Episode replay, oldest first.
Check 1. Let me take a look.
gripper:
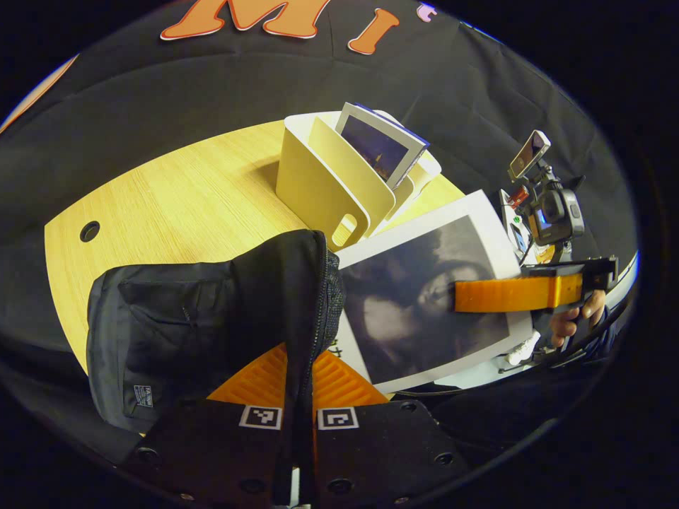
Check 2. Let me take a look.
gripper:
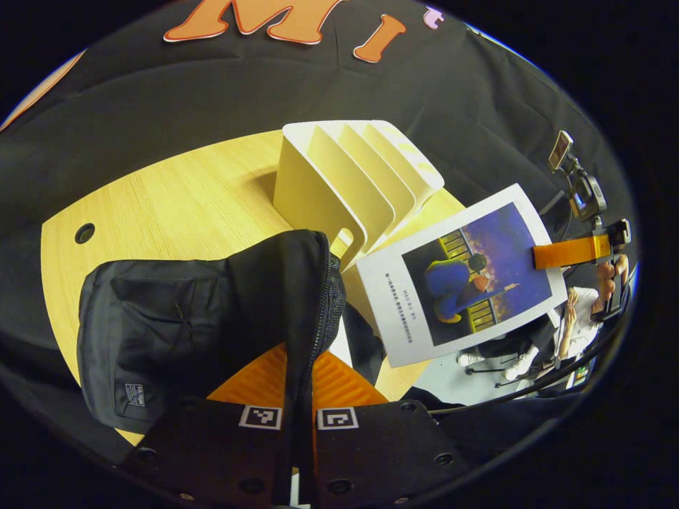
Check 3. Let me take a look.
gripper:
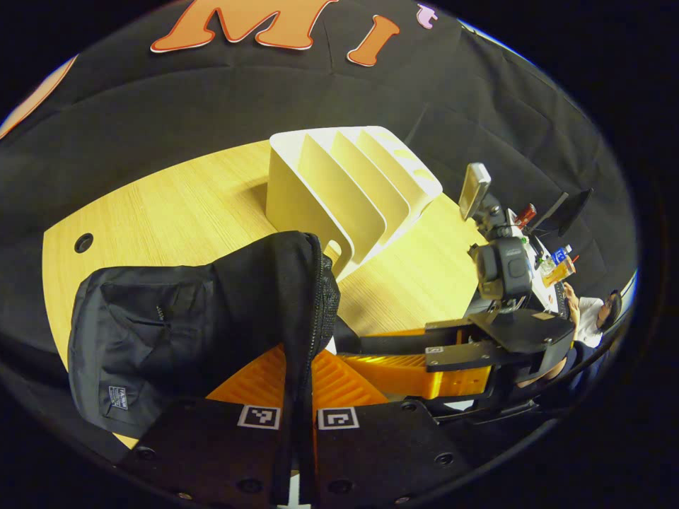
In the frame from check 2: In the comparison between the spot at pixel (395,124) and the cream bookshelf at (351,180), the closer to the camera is the cream bookshelf at (351,180).
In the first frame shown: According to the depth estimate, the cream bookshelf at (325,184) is 32 centimeters from the camera.
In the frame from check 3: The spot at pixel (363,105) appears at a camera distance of 61 centimeters.
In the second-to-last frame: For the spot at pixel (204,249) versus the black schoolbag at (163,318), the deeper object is the spot at pixel (204,249).
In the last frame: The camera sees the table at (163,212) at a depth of 35 centimeters.
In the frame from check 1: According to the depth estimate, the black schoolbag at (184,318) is 23 centimeters from the camera.
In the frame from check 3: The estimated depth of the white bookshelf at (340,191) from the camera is 36 centimeters.
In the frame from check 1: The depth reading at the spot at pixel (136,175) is 33 centimeters.
